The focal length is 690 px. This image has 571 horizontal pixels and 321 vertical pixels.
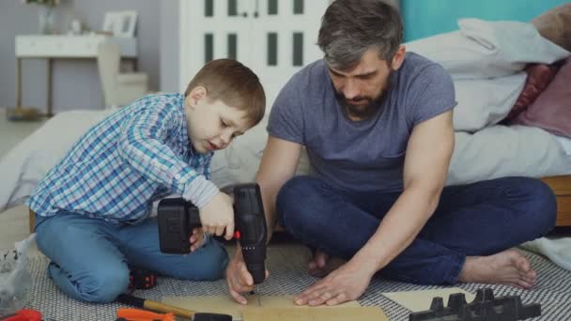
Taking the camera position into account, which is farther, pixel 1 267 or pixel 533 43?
pixel 533 43

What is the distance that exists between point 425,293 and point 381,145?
0.34m

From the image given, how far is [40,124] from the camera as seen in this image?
6.00 meters

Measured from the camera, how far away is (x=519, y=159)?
6.59 feet

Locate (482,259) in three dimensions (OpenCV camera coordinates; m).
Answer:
(0.45, 0.23, 1.57)

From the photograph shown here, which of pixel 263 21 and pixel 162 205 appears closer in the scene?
pixel 162 205

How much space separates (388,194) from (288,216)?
0.25m

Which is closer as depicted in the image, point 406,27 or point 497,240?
point 497,240

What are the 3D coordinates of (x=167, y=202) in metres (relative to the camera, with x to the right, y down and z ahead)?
(-0.22, 0.08, 1.31)

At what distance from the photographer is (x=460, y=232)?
159 cm

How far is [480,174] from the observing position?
198 centimetres

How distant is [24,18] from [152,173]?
6418mm

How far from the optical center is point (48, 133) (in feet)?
6.78

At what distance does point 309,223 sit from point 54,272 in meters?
0.59

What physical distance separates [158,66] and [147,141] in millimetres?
5652

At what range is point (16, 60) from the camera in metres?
7.07

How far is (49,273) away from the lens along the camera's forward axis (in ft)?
5.37

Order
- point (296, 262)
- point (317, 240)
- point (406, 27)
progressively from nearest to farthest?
point (317, 240) → point (296, 262) → point (406, 27)

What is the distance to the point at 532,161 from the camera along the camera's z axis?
2016 mm

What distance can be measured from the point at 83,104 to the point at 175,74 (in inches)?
85.0

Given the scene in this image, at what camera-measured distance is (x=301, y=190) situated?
5.05 ft

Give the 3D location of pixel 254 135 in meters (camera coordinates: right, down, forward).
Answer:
(-0.09, -0.07, 2.00)

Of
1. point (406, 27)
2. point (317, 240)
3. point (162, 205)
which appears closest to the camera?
point (162, 205)
